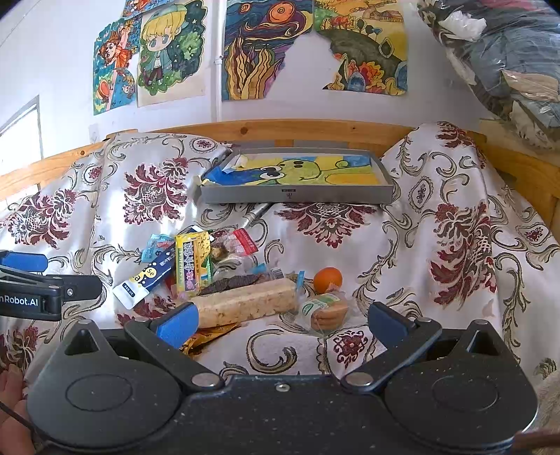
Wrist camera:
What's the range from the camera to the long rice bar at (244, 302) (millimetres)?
275 millimetres

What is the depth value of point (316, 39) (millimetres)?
563 millimetres

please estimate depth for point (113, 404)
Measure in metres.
0.039 metres

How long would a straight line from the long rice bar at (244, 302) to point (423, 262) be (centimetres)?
22.0 centimetres

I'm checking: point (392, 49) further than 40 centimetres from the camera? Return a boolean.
true

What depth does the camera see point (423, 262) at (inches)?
11.5 inches

